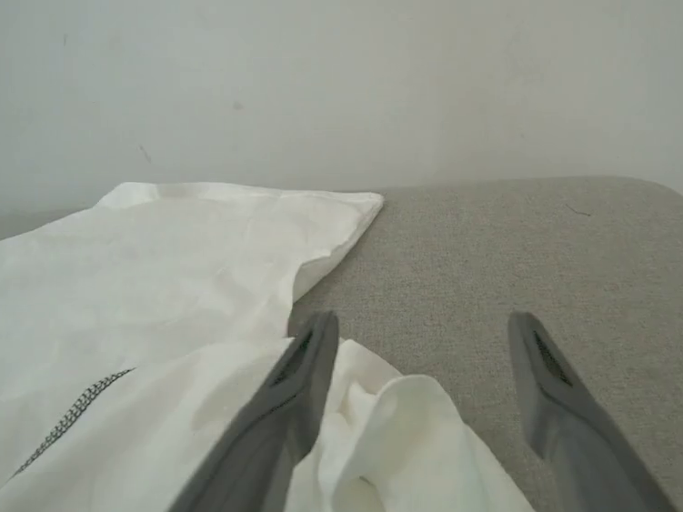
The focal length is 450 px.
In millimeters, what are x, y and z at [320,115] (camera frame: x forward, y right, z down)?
(505, -22, -153)

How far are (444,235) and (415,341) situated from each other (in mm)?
111

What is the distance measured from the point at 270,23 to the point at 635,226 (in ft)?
1.254

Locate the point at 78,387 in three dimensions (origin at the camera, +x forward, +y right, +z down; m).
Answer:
(0.253, -0.134, 0.068)

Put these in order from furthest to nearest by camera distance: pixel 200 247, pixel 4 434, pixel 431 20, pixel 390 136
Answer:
1. pixel 390 136
2. pixel 431 20
3. pixel 200 247
4. pixel 4 434

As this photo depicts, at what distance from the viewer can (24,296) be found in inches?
12.89

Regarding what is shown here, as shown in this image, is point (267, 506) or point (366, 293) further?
point (366, 293)

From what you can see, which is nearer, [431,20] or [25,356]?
[25,356]

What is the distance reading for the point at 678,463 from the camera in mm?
171

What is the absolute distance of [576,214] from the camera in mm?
339

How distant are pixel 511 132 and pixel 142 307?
403 mm

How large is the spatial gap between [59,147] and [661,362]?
637mm

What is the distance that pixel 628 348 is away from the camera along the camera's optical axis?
0.223 m

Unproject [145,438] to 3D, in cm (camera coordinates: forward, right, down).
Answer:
(19.7, -7.9, 7.5)

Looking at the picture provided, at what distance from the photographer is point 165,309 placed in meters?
0.293

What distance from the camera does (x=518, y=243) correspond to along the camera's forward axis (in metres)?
0.310

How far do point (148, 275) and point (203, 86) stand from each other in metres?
0.259

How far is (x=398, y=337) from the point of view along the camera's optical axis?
0.822 feet

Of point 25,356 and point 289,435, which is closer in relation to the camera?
point 289,435

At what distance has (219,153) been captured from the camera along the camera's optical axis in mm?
552

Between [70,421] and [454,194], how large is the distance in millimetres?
302

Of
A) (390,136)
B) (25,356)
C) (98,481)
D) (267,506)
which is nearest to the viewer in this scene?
(267,506)

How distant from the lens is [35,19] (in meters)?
0.481
